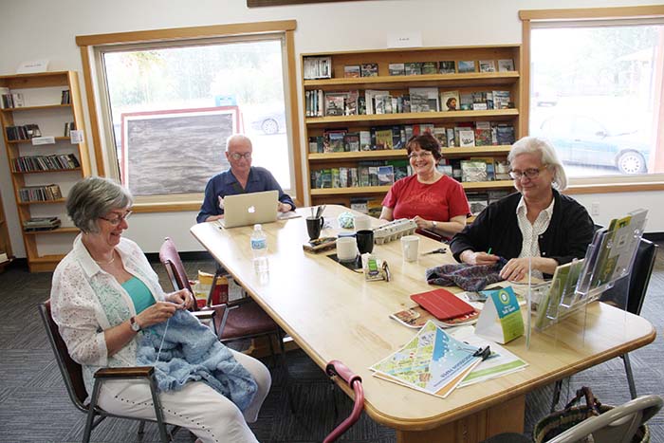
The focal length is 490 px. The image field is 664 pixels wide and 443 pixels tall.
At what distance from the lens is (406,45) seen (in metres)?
4.38

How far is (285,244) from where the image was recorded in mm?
2602

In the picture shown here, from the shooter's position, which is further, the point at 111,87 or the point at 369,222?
the point at 111,87

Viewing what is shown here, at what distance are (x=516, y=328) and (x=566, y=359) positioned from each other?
0.15 metres

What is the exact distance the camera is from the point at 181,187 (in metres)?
5.11

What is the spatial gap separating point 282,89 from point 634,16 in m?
3.35

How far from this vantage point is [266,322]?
7.66 ft

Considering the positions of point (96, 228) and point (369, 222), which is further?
point (369, 222)

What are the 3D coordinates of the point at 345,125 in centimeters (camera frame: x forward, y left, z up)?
(472, -13, 92)

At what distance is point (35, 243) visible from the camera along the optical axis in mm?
5152

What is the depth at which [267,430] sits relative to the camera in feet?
7.41

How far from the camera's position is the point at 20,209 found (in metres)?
4.97

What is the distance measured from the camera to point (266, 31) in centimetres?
463

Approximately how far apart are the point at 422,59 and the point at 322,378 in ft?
10.4

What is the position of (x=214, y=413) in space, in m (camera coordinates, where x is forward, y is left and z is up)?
(1.54, 0.37, -0.60)

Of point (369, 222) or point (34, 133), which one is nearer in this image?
point (369, 222)

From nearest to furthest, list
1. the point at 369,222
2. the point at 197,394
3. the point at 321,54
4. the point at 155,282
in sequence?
the point at 197,394
the point at 155,282
the point at 369,222
the point at 321,54

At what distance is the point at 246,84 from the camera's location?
4.95m

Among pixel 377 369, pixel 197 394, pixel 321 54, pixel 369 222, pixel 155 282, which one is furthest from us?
pixel 321 54

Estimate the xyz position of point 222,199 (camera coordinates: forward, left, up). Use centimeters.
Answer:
(327, 73, 14)

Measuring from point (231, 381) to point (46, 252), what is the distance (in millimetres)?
4388

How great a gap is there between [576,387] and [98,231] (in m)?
2.31

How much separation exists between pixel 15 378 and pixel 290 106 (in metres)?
3.18
